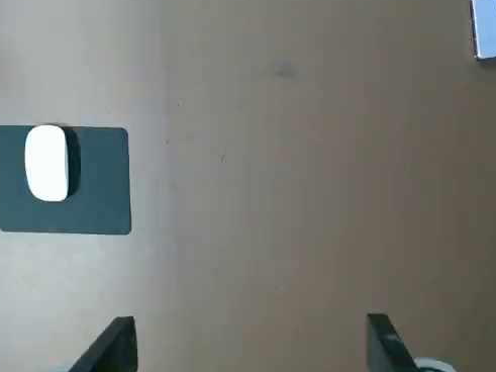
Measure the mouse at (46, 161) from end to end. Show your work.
Actual size ≈ 11.4 cm
Endpoints: (46, 124), (46, 201)
Size in the image = 201 − 124 = 77 px
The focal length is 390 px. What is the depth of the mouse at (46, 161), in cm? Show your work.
Distance from the camera = focal length × actual size ÷ size in the image = 390 × 11.4 ÷ 77 = 57.7 cm
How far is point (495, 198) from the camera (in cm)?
57.9
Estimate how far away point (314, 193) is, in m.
0.584
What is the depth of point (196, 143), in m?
0.578
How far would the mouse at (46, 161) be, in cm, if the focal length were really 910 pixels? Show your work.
Distance from the camera = focal length × actual size ÷ size in the image = 910 × 11.4 ÷ 77 = 134.7 cm
